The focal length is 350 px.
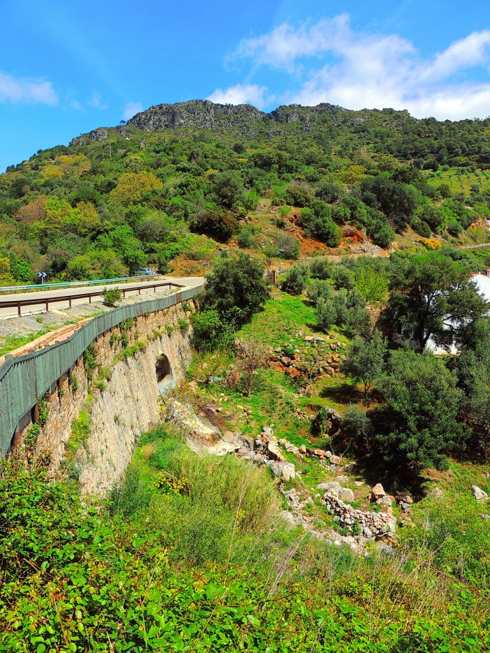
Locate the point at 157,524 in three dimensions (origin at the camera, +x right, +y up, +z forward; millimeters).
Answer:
(-1566, -3562, 6316)

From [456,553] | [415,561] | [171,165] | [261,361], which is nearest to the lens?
[415,561]

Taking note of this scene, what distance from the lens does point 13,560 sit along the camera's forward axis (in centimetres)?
340

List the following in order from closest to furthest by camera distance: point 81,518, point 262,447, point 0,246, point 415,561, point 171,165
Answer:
point 81,518 → point 415,561 → point 262,447 → point 0,246 → point 171,165

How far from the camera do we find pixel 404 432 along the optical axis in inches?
524

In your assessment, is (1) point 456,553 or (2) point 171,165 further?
(2) point 171,165

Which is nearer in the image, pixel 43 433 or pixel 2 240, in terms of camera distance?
pixel 43 433

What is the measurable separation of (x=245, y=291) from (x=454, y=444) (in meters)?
14.8

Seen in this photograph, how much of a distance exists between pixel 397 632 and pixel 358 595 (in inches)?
47.0

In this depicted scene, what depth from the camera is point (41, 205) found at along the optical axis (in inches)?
1527

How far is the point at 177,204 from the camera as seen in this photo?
1483 inches

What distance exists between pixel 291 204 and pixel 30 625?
48257mm

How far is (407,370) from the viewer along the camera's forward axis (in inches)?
580

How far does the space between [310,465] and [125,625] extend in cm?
1204

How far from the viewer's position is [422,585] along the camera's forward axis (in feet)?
17.6

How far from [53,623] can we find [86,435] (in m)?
5.94

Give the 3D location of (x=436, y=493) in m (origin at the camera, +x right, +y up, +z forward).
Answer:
(6.73, -5.88, 12.34)

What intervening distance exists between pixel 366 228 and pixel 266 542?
45382 mm

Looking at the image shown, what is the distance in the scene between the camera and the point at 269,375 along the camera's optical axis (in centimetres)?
1977

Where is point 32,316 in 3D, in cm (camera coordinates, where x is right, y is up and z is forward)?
(-594, 28, 984)

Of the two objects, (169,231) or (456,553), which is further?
(169,231)

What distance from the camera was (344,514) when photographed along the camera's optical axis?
36.7 feet

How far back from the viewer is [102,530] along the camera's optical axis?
3.84 metres
